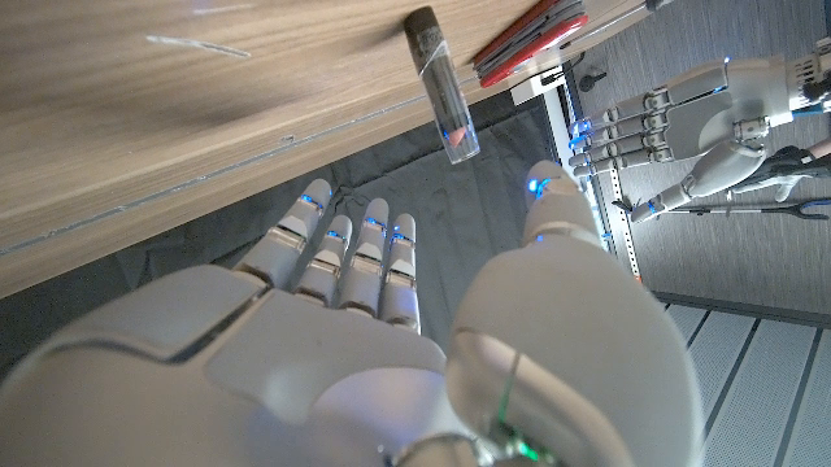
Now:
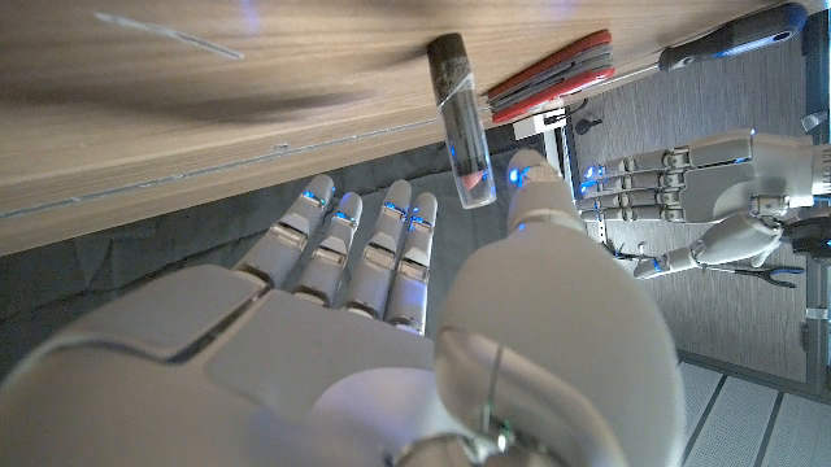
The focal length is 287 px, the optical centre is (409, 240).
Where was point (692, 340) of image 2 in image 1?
[721, 288]
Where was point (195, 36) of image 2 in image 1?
[214, 44]
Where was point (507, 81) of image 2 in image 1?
[489, 45]
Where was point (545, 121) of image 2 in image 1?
[543, 81]
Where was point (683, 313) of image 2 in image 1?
[709, 260]
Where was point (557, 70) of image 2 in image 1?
[534, 26]
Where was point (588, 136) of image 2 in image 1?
[593, 92]
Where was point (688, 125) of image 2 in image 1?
[700, 63]
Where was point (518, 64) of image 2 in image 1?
[496, 26]
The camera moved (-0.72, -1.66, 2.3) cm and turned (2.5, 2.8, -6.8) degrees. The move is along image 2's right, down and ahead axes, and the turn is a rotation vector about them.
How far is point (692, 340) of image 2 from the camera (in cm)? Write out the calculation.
In image 1: (721, 288)
Lens distortion: small
Corrected for the turn = (721, 288) rotated by (-2.5, -2.8, 6.8) degrees = (687, 333)
Parallax in y = 333 - 340 = -7 px, too small to triangulate
Estimated depth ≈ 170.9 cm
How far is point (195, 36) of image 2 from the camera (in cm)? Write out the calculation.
In image 1: (214, 44)
Lens distortion: small, but non-square pixels can throw off triangulation
Estimated depth ≈ 8.5 cm
